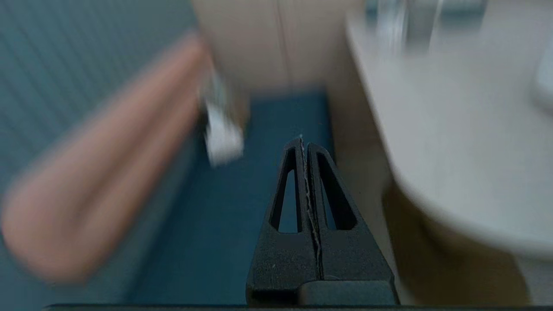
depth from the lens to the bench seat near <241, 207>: 85.1 cm
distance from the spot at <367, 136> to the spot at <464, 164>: 134.3 cm
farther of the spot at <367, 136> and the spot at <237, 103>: The spot at <367, 136>
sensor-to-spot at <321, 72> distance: 147.7 cm
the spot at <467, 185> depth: 36.5 cm
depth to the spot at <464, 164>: 39.6 cm
